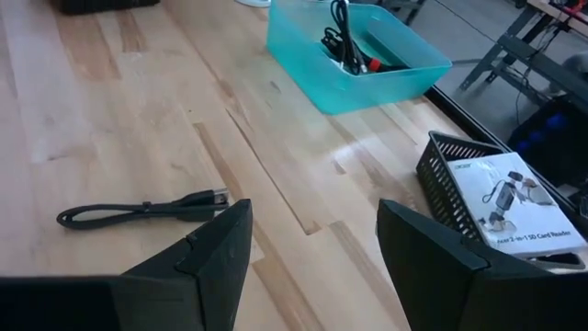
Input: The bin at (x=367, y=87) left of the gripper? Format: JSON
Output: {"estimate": false}
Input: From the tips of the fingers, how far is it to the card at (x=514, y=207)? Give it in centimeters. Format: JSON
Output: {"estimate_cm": 28.4}
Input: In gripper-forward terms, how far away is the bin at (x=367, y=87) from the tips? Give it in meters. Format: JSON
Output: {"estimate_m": 0.297}
